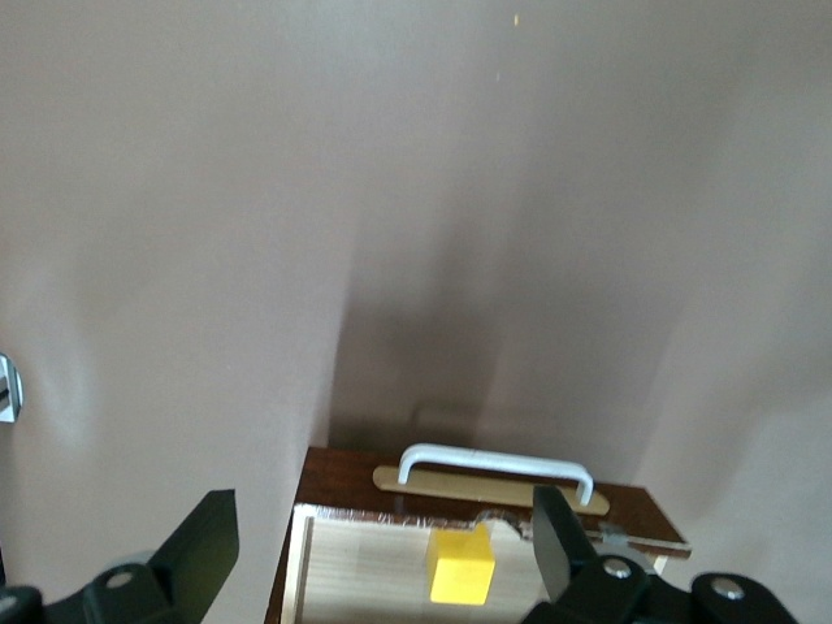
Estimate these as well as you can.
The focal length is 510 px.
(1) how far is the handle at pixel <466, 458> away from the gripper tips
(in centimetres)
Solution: Around 25.6 cm to the handle at pixel <466, 458>.
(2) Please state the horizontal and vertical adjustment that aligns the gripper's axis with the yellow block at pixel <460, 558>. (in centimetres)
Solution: Go 4.8 cm right and 17.4 cm down.
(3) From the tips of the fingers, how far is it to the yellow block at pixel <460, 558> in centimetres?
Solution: Close to 29.8 cm.
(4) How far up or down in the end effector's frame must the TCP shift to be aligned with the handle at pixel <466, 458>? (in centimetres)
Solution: You'd move 8.5 cm down.
